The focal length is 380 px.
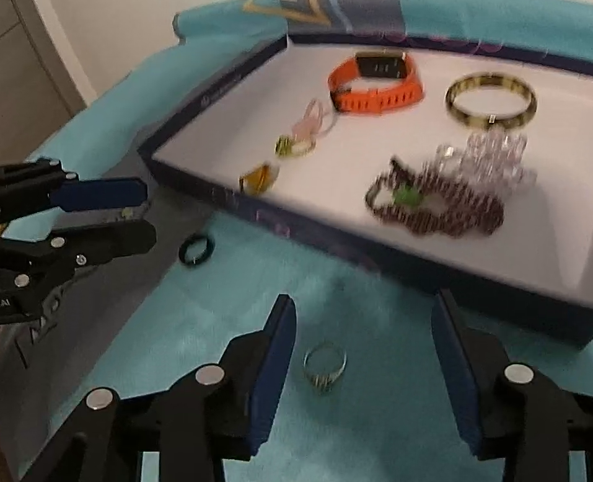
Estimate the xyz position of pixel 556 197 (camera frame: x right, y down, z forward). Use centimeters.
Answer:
(12.9, -2.0, 15.7)

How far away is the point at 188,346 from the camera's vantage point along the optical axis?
179mm

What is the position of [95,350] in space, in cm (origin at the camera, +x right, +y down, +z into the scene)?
(-12.1, 6.5, 19.6)

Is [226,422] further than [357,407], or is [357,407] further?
[357,407]

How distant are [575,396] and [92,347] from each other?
0.230m

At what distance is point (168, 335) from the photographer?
18.7 centimetres

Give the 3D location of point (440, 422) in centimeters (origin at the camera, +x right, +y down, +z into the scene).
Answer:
(4.9, 6.7, 12.0)

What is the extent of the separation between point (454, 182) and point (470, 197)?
12mm

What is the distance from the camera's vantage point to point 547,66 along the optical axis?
0.638 feet

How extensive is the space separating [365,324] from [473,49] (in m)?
0.208

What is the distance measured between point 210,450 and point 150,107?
40.5 cm

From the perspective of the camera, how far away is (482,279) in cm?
11.9

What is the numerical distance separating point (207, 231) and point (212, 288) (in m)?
0.043

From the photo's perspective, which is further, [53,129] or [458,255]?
[53,129]

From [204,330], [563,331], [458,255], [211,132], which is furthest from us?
[211,132]

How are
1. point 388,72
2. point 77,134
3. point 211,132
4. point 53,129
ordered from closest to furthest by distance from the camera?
point 388,72 → point 211,132 → point 77,134 → point 53,129

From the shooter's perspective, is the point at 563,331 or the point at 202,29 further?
the point at 202,29

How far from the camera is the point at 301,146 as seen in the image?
0.245 meters

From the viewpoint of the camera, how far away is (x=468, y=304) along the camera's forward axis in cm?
13.7

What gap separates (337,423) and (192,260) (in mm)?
124

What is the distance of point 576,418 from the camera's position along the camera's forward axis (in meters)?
0.058

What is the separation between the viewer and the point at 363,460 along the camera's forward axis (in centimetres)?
12.1

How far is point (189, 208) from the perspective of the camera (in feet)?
0.807
